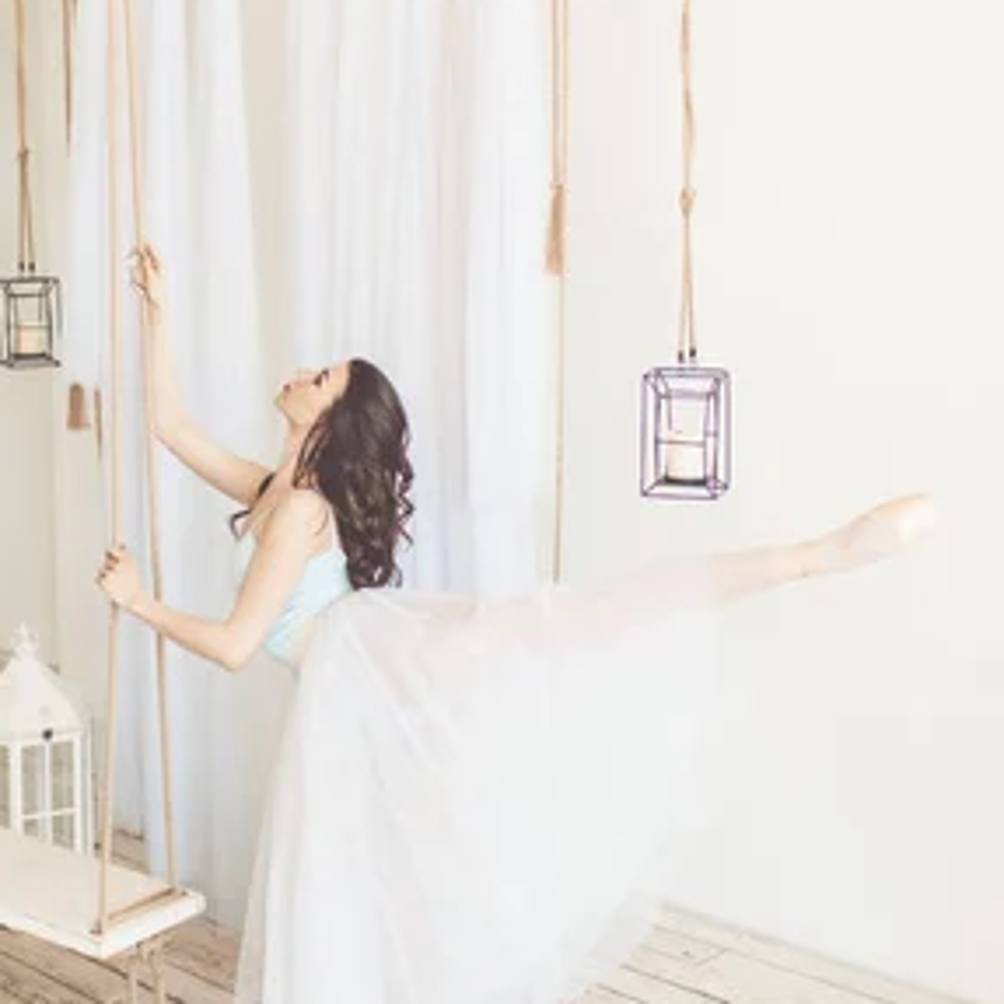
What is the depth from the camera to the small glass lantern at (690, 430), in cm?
363.1
